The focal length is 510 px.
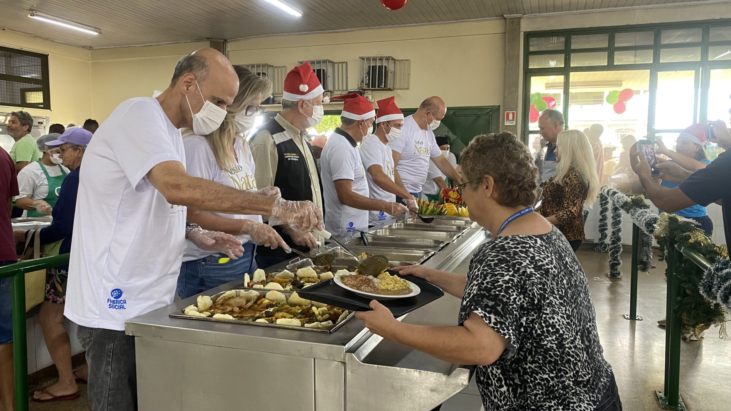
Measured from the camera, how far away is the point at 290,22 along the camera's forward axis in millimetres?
9250

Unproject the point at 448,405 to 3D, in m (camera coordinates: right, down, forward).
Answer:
(0.25, 0.59, 1.53)

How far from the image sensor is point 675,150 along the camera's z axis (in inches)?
222

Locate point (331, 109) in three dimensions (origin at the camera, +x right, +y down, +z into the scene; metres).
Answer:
(-0.66, -1.89, 10.05)

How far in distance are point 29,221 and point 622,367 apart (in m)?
4.65

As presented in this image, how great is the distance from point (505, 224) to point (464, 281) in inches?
16.4

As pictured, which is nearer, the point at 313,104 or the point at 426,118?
the point at 313,104

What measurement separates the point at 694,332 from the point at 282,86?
330 inches

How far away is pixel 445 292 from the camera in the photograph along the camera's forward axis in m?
1.84

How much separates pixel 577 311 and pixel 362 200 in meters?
1.98

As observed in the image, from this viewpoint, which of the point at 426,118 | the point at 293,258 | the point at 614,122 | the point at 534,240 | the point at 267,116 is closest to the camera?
the point at 534,240

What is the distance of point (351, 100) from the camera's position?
3.72 metres

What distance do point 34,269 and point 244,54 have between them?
29.2 ft

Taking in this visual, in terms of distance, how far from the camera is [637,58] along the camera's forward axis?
826 centimetres

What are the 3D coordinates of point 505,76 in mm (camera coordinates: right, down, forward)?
(2384, -2190, 8750)

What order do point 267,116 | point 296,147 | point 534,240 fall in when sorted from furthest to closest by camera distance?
point 267,116
point 296,147
point 534,240

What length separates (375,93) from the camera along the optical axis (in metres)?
9.77

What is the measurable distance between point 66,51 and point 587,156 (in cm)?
1113

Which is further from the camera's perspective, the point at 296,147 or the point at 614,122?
the point at 614,122

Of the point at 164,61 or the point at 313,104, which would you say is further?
the point at 164,61

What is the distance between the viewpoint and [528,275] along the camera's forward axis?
3.97 ft

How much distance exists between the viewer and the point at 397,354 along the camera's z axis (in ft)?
4.36

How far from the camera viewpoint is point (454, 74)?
30.2ft
